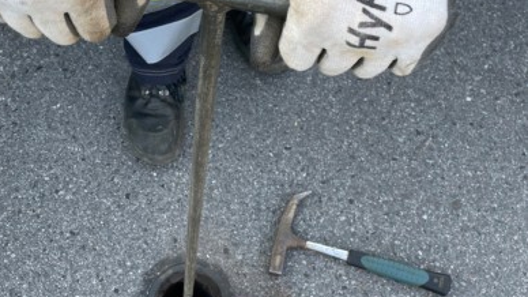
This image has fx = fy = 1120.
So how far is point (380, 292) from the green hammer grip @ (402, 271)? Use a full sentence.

Measured in 3D, the distance from point (380, 292) to the green hammer grip @ (402, 271) is 0.05 meters.

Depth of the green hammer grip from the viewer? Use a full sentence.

From the look of it, the green hammer grip is 1.67 meters from the camera.

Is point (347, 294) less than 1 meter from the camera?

no

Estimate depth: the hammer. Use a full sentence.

Along the camera's viewing axis, the hammer is 1.68 meters out.

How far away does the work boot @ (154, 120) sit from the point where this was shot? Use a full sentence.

The camera sees the work boot @ (154, 120) at a depth of 1.72 meters.

